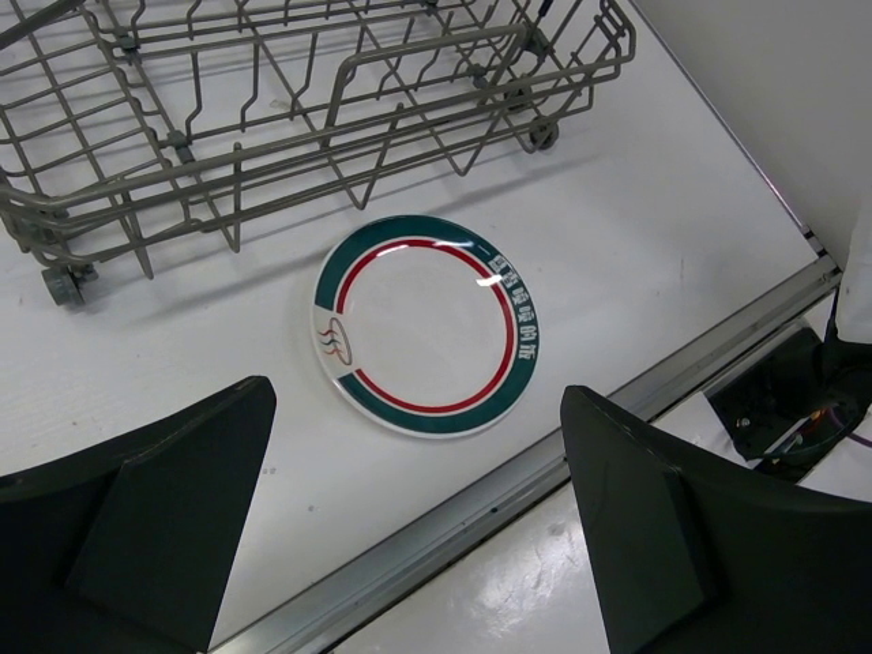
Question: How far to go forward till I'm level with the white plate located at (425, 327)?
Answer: The remaining forward travel before the fingers are even with the white plate located at (425, 327) is 212 mm.

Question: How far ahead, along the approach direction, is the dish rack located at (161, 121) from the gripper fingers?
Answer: In the pointing direction, the distance still to close between the jaws and the dish rack located at (161, 121) is 331 mm.

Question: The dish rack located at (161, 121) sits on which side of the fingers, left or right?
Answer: The side of the gripper that the dish rack located at (161, 121) is on is the left.

